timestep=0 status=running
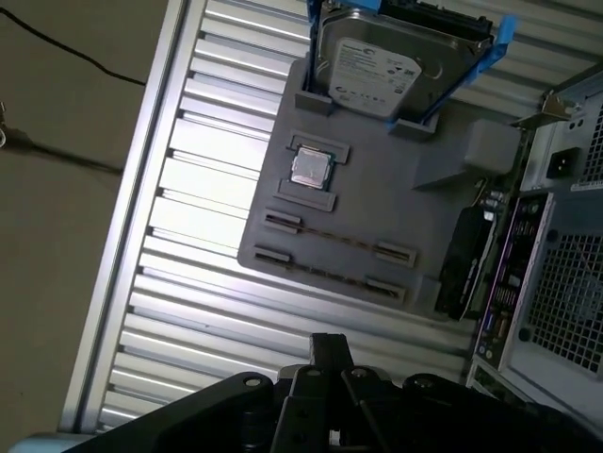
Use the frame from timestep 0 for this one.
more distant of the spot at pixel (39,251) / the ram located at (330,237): spot at pixel (39,251)
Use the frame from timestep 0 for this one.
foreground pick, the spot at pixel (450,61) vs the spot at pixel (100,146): spot at pixel (450,61)
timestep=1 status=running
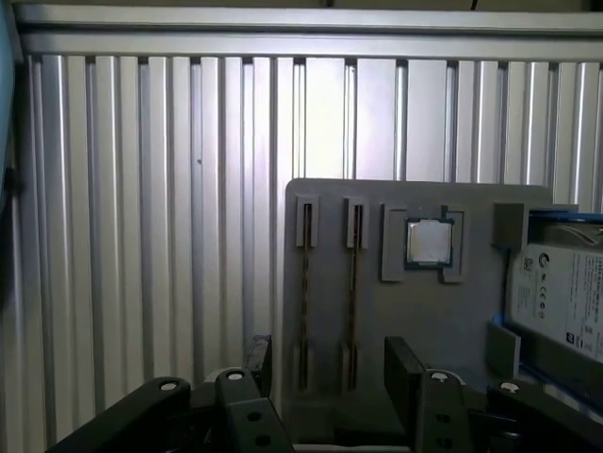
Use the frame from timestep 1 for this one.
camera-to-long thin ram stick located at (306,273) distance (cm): 28.2
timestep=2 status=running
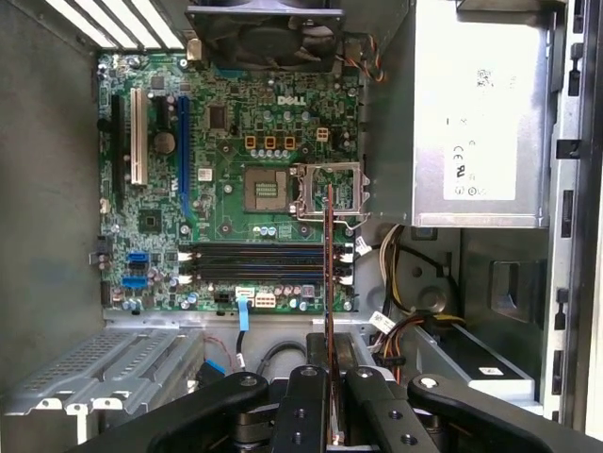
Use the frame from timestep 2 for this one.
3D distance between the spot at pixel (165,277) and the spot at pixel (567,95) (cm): 33.8
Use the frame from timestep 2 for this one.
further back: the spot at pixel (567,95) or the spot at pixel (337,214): spot at pixel (337,214)
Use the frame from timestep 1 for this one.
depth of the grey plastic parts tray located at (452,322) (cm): 28.8
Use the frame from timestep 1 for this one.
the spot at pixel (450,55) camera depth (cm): 28.3
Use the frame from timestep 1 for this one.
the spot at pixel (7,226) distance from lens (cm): 28.6
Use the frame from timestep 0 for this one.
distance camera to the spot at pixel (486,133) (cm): 22.0
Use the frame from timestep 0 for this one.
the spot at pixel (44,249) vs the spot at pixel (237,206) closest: spot at pixel (237,206)
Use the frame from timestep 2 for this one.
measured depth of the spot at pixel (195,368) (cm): 33.5
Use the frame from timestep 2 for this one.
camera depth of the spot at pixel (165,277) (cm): 35.7
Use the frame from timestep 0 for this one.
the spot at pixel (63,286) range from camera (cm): 108.0
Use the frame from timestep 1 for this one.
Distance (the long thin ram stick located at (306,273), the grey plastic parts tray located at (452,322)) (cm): 12.0
